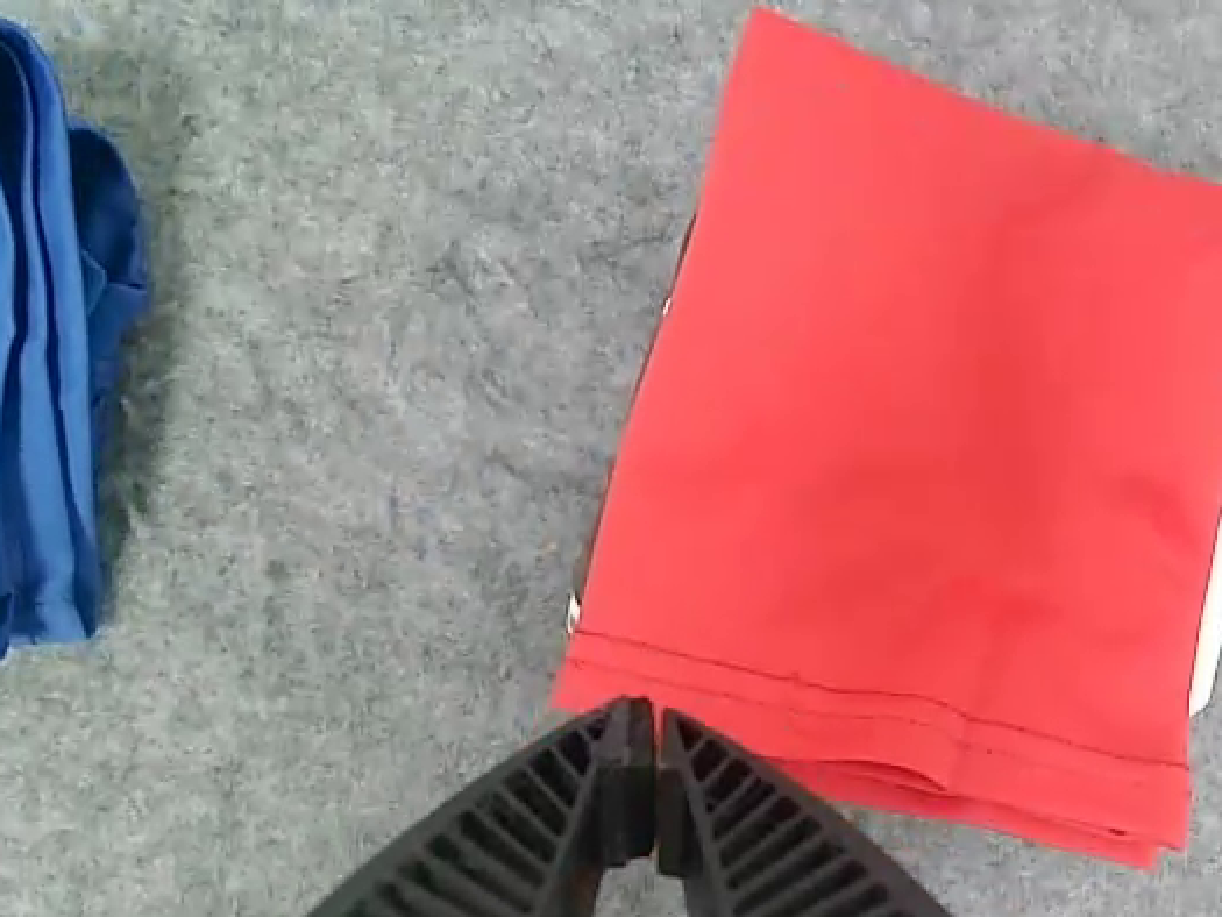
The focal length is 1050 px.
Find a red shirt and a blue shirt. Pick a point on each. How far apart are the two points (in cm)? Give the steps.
Red shirt: at (960, 443), depth ≈ 25.2 cm
Blue shirt: at (17, 350), depth ≈ 24.7 cm
Difference across the image ≈ 22.3 cm
Depth difference = 25.2 − 24.7 = 0.5 cm
Distance = √(difference across the image² + depth difference²) = √(22.3² + 0.5²) = 22.3 cm
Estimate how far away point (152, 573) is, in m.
0.28
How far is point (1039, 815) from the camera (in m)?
0.25
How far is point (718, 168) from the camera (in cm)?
24.3
